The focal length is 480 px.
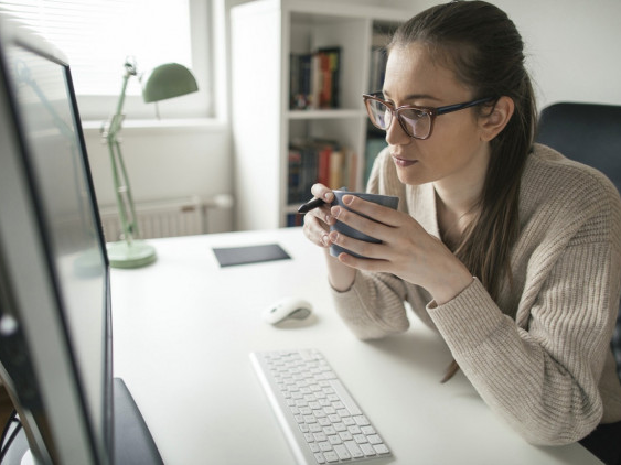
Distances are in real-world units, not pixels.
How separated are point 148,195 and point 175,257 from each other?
94 centimetres

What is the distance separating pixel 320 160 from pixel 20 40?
72.9 inches

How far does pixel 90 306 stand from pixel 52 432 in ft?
0.62

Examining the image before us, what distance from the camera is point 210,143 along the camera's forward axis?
7.42 ft

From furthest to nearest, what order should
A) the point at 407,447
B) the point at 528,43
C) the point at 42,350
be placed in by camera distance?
the point at 528,43, the point at 407,447, the point at 42,350

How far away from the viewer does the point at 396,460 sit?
0.65m

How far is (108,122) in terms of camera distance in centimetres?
199

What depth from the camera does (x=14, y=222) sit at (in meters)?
0.26

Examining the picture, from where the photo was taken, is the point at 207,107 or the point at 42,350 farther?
the point at 207,107

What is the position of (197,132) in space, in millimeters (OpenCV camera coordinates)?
(-522, -463, 2215)

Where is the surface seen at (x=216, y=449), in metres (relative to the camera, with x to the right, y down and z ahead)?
(-0.13, 0.29, 0.65)

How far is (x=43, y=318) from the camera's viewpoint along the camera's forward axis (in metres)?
0.28

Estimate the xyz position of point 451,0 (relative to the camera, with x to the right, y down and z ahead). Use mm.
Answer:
(251, -413, 862)

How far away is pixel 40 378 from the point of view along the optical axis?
0.28m

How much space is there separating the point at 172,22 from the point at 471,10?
1.73 m

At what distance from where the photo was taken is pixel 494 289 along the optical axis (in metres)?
0.89

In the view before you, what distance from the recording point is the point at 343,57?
2.14m

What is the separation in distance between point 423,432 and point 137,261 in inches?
33.2

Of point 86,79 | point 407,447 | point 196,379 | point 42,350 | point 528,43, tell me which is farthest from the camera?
point 86,79

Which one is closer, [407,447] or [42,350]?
[42,350]

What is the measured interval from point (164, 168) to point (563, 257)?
179 cm

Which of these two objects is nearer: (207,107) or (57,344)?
(57,344)

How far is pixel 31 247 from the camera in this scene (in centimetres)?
27
